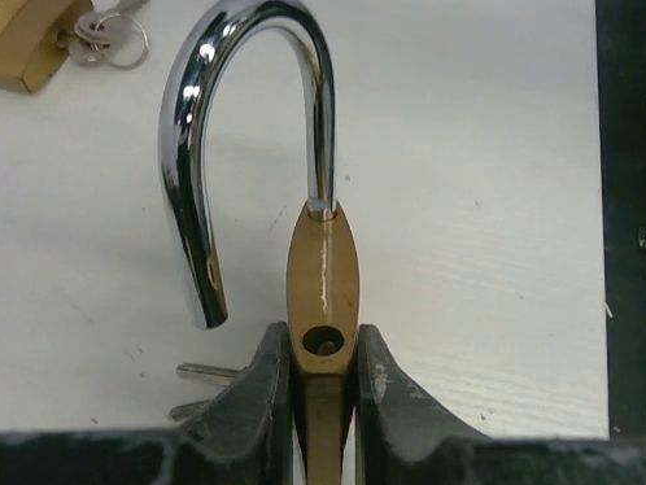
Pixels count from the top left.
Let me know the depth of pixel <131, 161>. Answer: 210 millimetres.
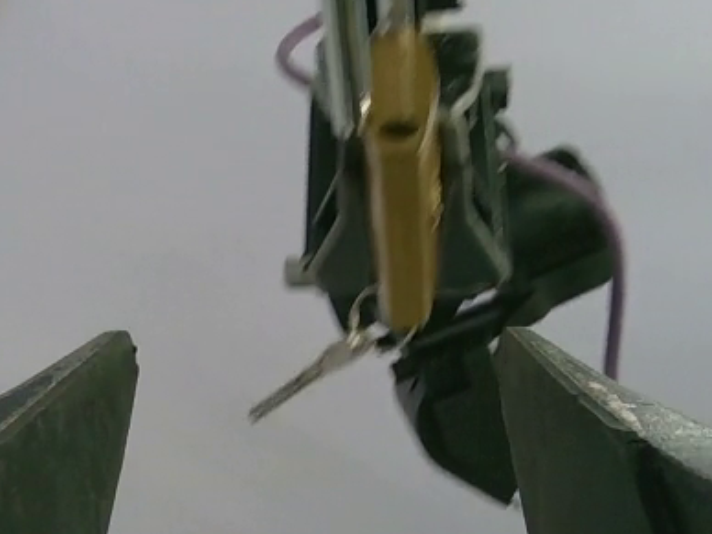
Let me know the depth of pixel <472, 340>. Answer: 334 millimetres.
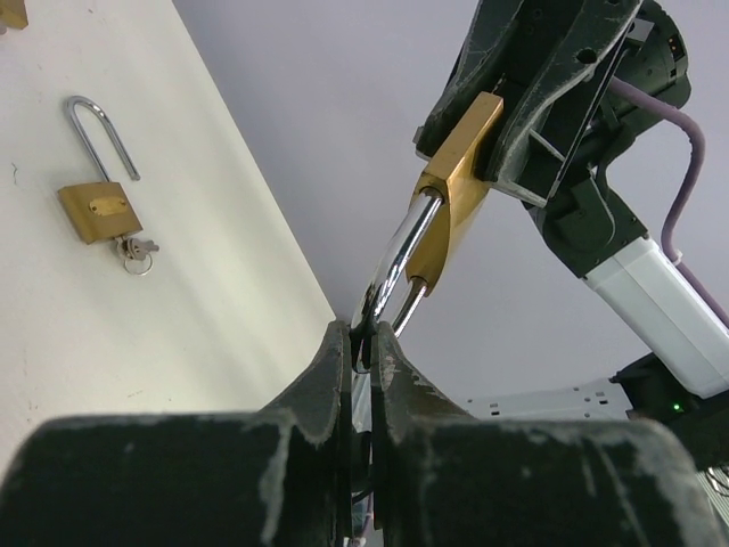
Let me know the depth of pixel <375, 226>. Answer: 729 millimetres.
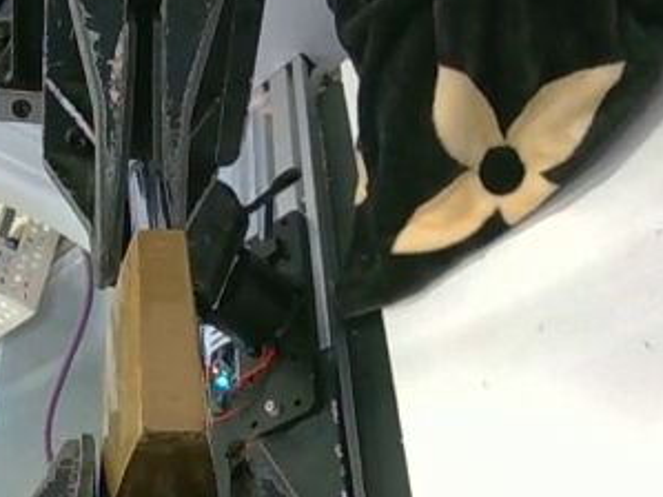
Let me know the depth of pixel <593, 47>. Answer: 529 millimetres.
